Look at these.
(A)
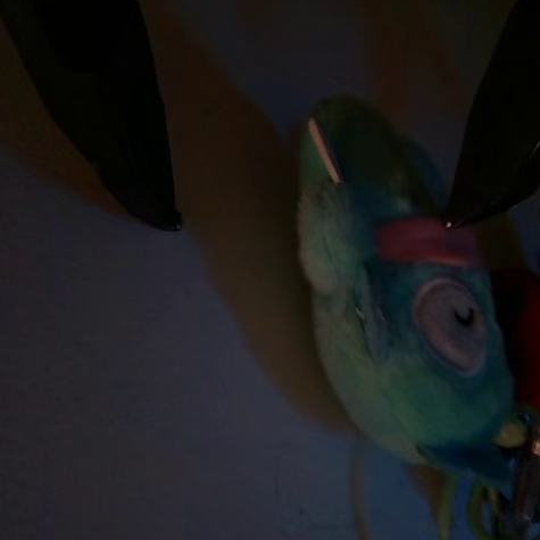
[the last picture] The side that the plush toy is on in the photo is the right.
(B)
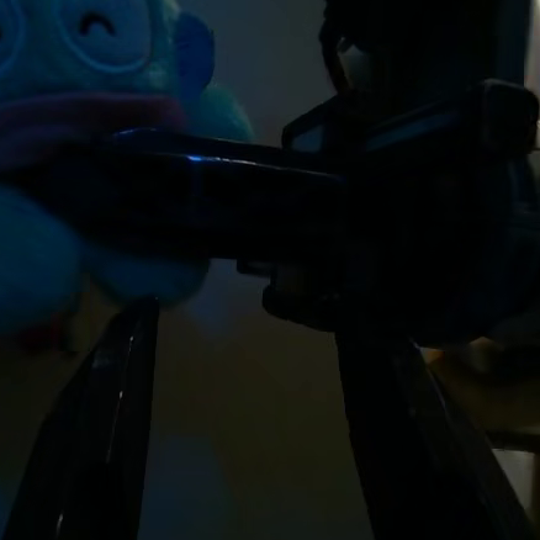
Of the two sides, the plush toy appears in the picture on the left.
